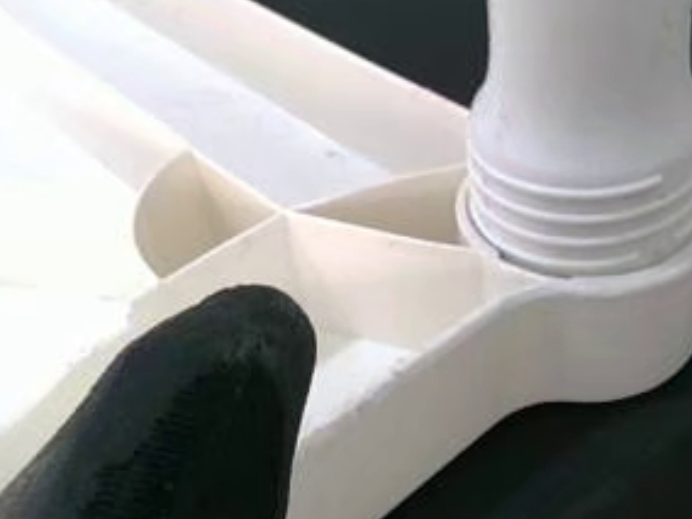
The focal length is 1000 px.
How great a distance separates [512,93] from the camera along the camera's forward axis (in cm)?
18.9

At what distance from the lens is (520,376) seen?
19.9 centimetres

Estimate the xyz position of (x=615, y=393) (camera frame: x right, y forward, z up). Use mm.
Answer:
(57, 207, -29)

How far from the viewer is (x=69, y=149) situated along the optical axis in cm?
27.9

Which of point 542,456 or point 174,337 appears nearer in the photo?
point 174,337

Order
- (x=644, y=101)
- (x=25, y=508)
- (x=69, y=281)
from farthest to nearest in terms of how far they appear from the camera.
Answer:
(x=69, y=281)
(x=644, y=101)
(x=25, y=508)

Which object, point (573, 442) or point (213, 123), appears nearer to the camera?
point (573, 442)

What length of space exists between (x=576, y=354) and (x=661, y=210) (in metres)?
0.035

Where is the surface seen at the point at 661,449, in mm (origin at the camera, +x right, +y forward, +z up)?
(67, 206, -41)

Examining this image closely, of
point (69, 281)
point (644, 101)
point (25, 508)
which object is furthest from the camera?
point (69, 281)

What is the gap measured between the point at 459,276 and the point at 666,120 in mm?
51

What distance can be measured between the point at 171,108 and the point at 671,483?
17.4 cm

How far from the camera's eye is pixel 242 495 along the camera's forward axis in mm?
84

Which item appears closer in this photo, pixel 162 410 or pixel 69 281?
pixel 162 410

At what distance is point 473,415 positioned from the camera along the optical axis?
0.639 feet

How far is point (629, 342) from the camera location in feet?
0.651

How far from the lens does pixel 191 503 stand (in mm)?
75

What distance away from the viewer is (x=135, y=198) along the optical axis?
0.228 m

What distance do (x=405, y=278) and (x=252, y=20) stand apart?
11.9cm

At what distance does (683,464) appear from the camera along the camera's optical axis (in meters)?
0.204

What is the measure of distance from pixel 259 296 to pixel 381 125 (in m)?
0.154

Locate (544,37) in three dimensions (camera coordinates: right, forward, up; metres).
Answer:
(0.036, 0.177, 0.041)

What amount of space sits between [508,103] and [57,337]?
0.109m
